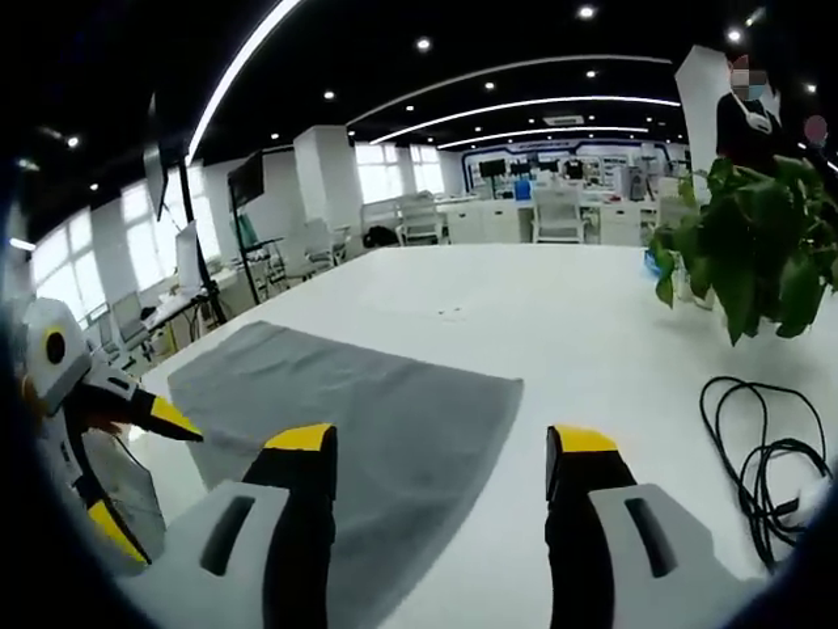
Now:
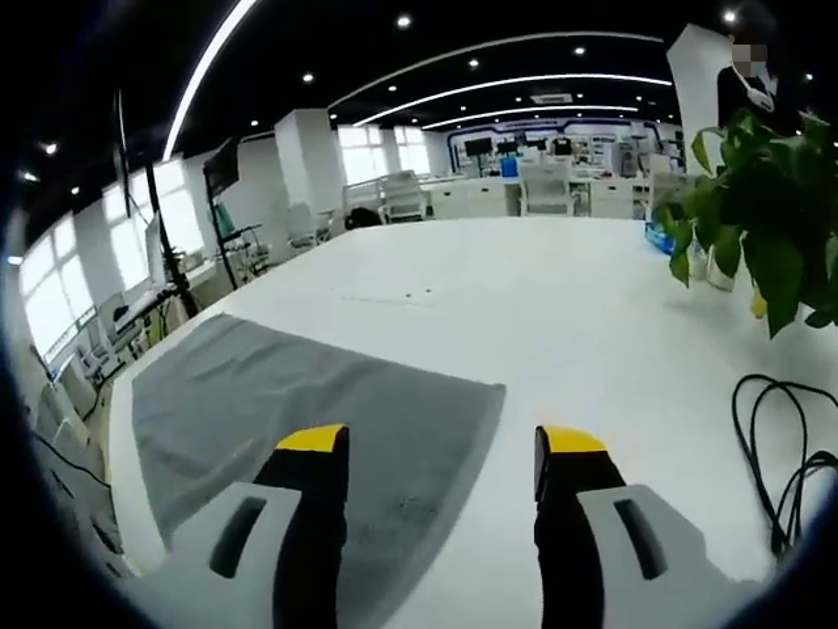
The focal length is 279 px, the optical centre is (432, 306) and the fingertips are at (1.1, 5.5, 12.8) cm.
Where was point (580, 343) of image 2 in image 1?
[582, 352]
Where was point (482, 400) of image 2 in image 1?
[503, 392]
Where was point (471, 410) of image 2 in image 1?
[493, 401]
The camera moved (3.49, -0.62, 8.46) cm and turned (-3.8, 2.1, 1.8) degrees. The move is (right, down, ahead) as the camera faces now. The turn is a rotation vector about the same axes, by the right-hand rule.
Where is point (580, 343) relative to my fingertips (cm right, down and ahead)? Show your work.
Same point in image 1: (582, 352)
Lens distortion: too large to triangulate
Estimated depth ≈ 26.9 cm
Right of the camera ≈ 16.0 cm
Down from the camera ≈ 4.1 cm
From the fingertips = (right, down, depth) - fingertips = (16.0, 4.1, 26.9) - (1.1, 5.5, 12.8) = (14.9, -1.4, 14.1) cm
Between the fingers? no
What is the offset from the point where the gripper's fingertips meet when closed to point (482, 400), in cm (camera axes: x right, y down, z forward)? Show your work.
Same point in image 1: (503, 392)
Lens distortion: small
Without the rotation = (503, 392) rotated by (3.8, -2.1, -1.8) degrees = (493, 369)
Parallax in y = 369 - 400 = -31 px
Pixels from centre = 369 - 306 = 63 px
Depth = (focal length · move down - pixels from centre · move ahead) / parallax = (279 · (-0.62) - 63 · 8.46) / (-31) = (-172.98 - 532.98) / (-31) = -705.96 / (-31) = 22.8 cm
Right of the camera ≈ 4.3 cm
Down from the camera ≈ 8.1 cm
From the fingertips = (right, down, depth) - fingertips = (4.3, 8.1, 22.8) - (1.1, 5.5, 12.8) = (3.2, 2.6, 10.0) cm
Between the fingers? no
